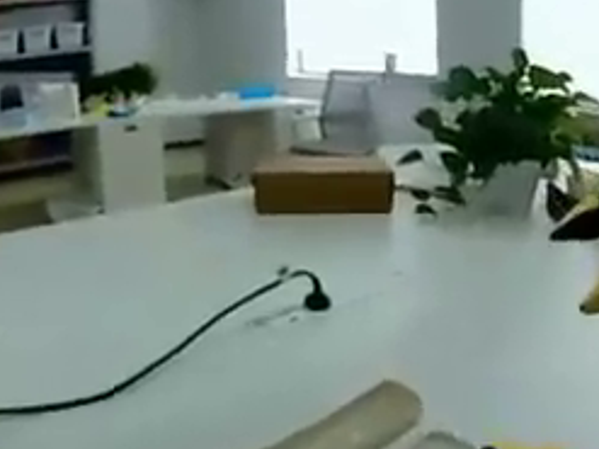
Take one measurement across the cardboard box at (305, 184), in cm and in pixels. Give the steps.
True size ≈ 30.2 cm
Opposite edges: (253, 184), (394, 184)
Size in the image = 394 - 253 = 141 px
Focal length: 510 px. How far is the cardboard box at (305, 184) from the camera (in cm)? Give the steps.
Distance from the camera = focal length × true size / size in the image = 510 × 30.2 / 141 = 109.2 cm
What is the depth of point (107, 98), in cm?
332.9
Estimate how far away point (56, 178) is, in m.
4.476
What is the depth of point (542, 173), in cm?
102.3
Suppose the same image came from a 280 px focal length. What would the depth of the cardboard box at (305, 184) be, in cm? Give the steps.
Distance from the camera = focal length × true size / size in the image = 280 × 30.2 / 141 = 60.0 cm
